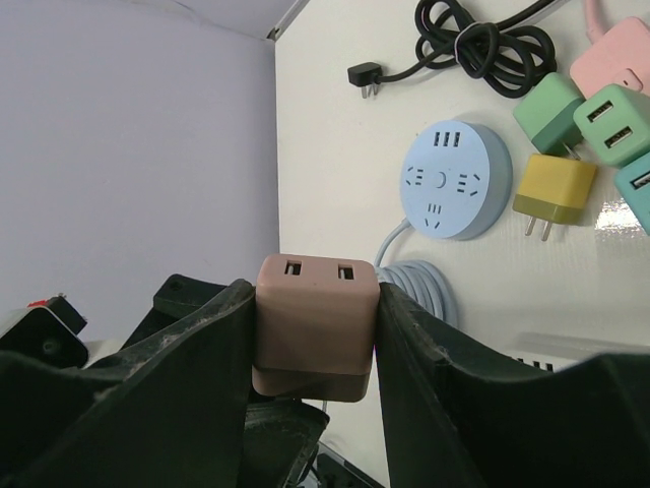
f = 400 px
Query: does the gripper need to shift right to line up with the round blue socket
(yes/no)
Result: Yes
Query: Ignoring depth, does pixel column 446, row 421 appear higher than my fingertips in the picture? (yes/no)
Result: No
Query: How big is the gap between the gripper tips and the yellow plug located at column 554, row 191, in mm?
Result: 212
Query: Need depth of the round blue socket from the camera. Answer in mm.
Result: 349
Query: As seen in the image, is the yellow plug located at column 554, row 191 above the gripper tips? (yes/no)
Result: Yes
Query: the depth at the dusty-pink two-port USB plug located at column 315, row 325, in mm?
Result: 122
